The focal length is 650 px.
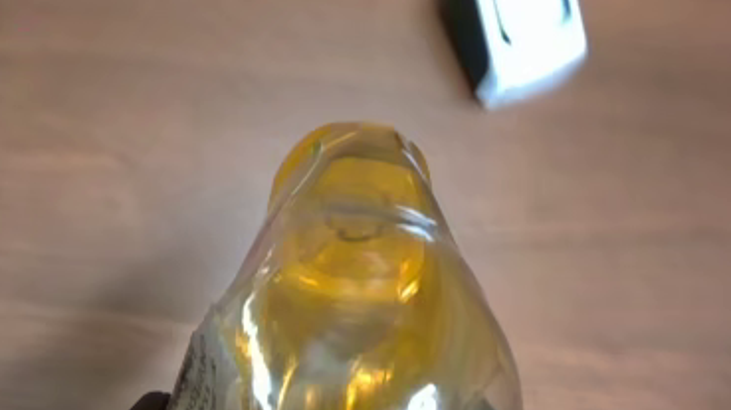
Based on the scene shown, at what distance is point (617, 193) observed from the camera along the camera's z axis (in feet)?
1.99

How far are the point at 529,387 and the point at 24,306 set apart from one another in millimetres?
401

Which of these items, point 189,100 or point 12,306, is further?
point 189,100

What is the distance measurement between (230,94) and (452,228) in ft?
0.71

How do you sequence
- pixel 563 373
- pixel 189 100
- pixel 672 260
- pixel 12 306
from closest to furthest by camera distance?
pixel 12 306, pixel 189 100, pixel 563 373, pixel 672 260

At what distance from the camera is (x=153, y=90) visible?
0.51 m

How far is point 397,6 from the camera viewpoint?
23.07 inches

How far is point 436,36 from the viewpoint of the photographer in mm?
590

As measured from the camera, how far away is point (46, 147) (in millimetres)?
476

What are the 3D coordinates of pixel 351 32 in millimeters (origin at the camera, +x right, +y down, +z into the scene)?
(-13, -152, 569)

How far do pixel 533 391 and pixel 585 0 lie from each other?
14.62 inches

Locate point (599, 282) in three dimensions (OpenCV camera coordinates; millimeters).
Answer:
(201, 67, 580)

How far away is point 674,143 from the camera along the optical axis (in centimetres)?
63.4

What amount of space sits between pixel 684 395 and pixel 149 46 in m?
0.54

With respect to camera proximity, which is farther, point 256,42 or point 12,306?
point 256,42

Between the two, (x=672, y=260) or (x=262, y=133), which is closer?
(x=262, y=133)

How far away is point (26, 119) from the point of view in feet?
1.56

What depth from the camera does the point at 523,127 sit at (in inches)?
23.39

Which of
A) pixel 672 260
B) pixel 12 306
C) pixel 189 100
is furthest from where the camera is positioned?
pixel 672 260

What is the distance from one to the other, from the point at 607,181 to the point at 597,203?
0.02m

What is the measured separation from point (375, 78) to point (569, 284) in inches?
9.60

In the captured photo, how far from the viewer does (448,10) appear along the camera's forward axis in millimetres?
599

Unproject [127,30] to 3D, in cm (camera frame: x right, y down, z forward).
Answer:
(-19.6, -14.4, 51.4)
